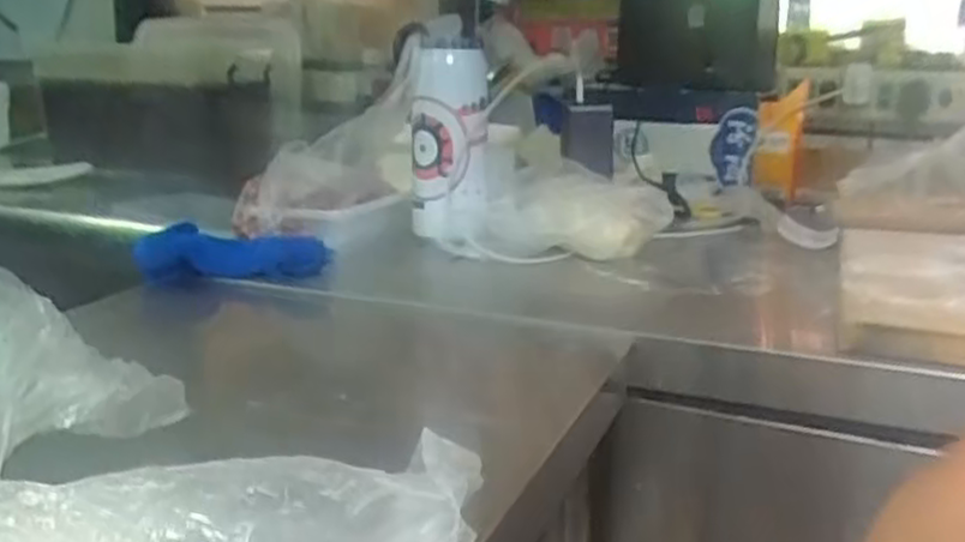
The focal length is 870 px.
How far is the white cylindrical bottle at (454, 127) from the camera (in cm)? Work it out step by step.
Endpoints: (450, 41), (449, 237)
True size: about 18.2 cm
Size in pixels = sqrt((450 - 449)^2 + (237 - 41)^2) = 196 px
Depth = focal length * true size / size in pixels = 870 * 18.2 / 196 = 80.8 cm
